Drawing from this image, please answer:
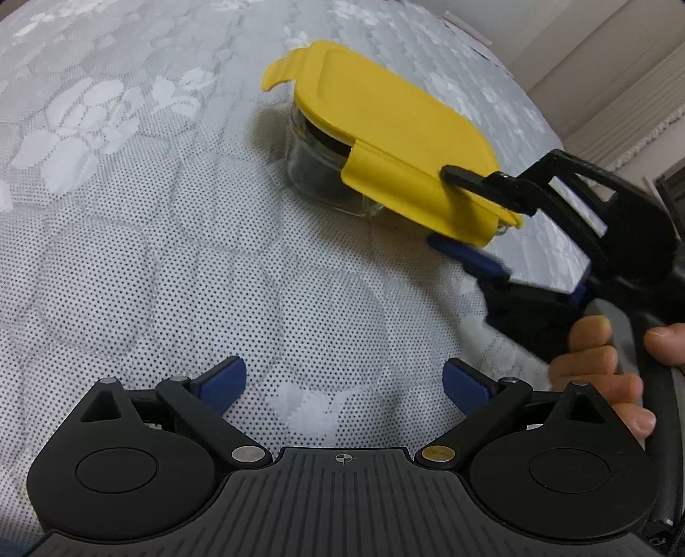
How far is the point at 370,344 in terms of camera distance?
0.194 m

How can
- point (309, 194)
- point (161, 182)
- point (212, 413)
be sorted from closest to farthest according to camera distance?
point (212, 413) < point (161, 182) < point (309, 194)

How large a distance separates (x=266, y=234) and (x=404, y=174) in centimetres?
9.0

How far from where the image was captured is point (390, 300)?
0.216m

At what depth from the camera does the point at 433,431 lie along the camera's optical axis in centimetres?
18.7

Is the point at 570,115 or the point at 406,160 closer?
the point at 406,160

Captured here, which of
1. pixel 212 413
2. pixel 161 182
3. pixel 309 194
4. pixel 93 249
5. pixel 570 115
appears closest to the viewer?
pixel 212 413

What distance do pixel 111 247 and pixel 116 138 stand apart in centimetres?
8.8

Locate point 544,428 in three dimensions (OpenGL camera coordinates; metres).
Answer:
(0.049, -0.036, -0.061)

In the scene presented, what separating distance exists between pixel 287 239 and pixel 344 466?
0.520 feet

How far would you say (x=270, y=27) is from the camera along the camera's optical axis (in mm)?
319

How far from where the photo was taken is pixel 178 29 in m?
0.244

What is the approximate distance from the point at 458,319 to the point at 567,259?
12.22 inches

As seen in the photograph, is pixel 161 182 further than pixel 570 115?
No

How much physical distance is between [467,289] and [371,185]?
137mm

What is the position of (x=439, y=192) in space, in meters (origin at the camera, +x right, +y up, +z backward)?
(0.057, 0.052, -0.183)

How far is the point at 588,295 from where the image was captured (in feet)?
0.459

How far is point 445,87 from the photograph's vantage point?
47.0cm

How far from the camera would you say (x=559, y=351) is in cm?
16.1

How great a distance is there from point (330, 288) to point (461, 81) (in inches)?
23.22

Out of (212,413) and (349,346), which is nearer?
(212,413)

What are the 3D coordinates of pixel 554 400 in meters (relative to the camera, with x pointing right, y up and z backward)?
(0.063, -0.036, -0.077)

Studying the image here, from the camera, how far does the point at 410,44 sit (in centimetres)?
51.8
